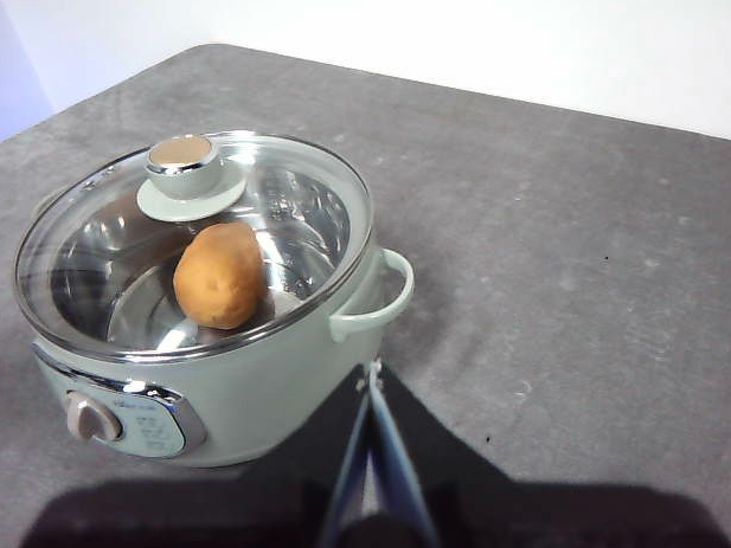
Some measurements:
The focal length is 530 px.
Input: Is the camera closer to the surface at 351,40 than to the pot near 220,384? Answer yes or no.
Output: no
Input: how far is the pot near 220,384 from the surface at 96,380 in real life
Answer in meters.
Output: 0.069 m
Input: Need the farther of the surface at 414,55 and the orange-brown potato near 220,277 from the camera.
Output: the surface at 414,55
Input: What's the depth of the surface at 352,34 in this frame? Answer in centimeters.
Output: 85.2 cm
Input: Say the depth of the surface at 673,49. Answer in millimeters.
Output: 633 mm
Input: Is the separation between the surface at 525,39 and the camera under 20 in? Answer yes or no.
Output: no
